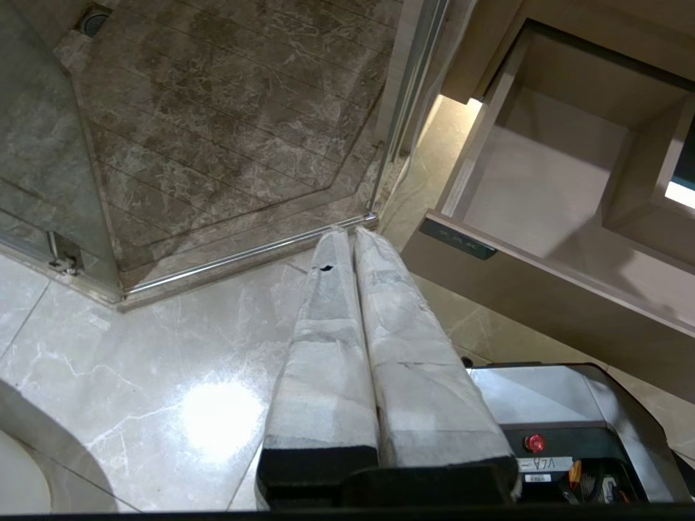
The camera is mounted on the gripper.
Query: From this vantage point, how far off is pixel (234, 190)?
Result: 94.8 cm
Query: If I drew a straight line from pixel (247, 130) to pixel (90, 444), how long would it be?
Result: 68.3 cm
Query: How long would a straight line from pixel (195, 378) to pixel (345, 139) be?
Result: 57.1 cm
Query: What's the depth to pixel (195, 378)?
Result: 86.4 cm
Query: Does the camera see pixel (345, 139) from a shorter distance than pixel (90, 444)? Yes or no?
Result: No
